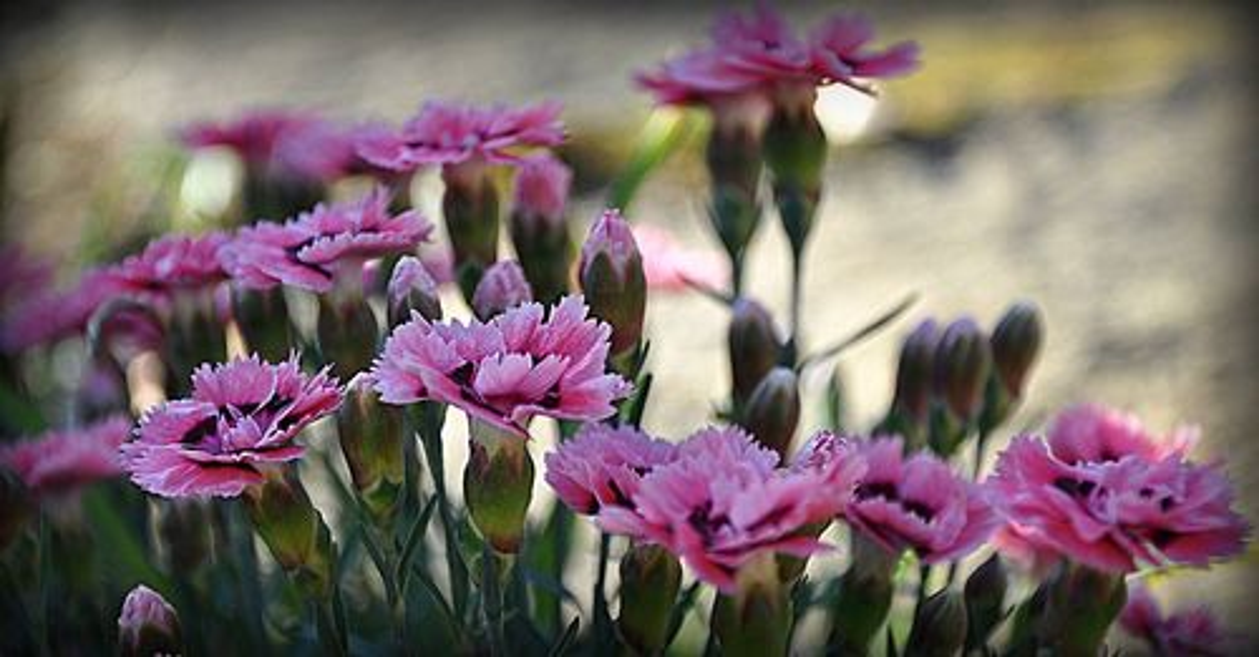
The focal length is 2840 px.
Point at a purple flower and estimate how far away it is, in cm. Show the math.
Position in the image: (504, 366)
Edge pixels: (376, 363), (628, 383)
Span in the image = sqrt((628 - 376)**2 + (383 - 363)**2) = 253 px
Physical span ~ 3.2 cm
Depth = focal length * physical span / span in the image = 2840 * 3.2 / 253 = 35.9 cm
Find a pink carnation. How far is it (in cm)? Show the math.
Position in the image: (731, 504)
Edge pixels: (598, 517), (849, 494)
Span in the image = sqrt((849 - 598)**2 + (517 - 494)**2) = 252 px
Physical span ~ 3.1 cm
Depth = focal length * physical span / span in the image = 2840 * 3.1 / 252 = 34.9 cm
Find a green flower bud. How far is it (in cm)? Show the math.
Position in the image: (615, 280)
Edge pixels: (605, 212), (625, 351)
Span in the image = sqrt((625 - 605)**2 + (351 - 212)**2) = 140 px
Physical span ~ 2.0 cm
Depth = focal length * physical span / span in the image = 2840 * 2.0 / 140 = 40.6 cm
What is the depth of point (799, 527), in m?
0.354
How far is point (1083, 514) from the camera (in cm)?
37.4
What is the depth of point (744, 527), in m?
0.345
